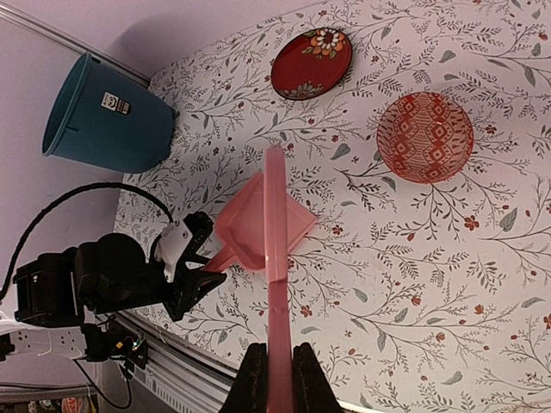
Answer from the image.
<question>Which sits closer to the camera, the surface at [425, 88] or the surface at [450, 397], in this frame?</question>
<answer>The surface at [450, 397]</answer>
<question>Which sits closer to the camera, the surface at [207, 254] or the surface at [332, 218], in this frame?</question>
<answer>The surface at [332, 218]</answer>
<question>Which sits closer to the camera, the surface at [273, 366] or the surface at [443, 311], in this frame?</question>
<answer>The surface at [273, 366]</answer>
<question>Tell me the distance between the surface at [287, 72] and the surface at [273, 366].</question>
<answer>50.6 centimeters</answer>
<question>I'd like the distance from the camera to the surface at [287, 72].</question>
<answer>49.5 centimeters</answer>
<question>For the log: distance between the surface at [332, 218] and the surface at [425, 88]?</question>
<answer>23.4 centimeters</answer>
